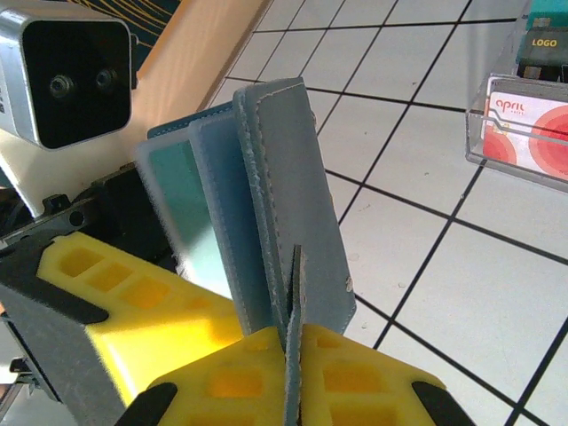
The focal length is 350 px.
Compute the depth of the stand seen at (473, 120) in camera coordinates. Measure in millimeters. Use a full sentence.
The estimated depth of the stand seen at (473, 120) from the camera is 278 millimeters.
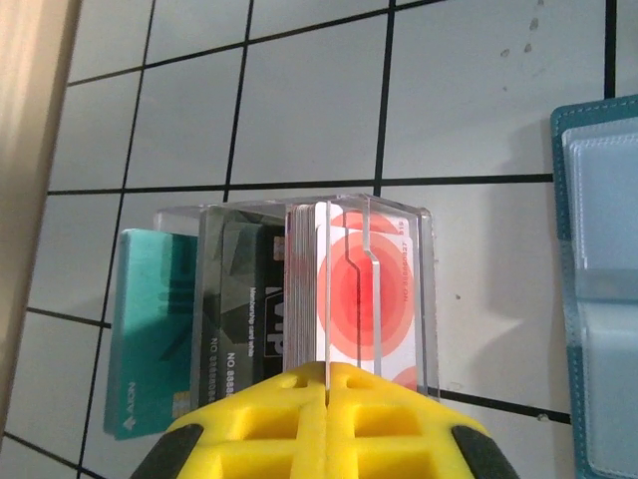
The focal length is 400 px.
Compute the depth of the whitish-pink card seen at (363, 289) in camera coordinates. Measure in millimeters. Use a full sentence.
The estimated depth of the whitish-pink card seen at (363, 289) from the camera is 161 millimeters.
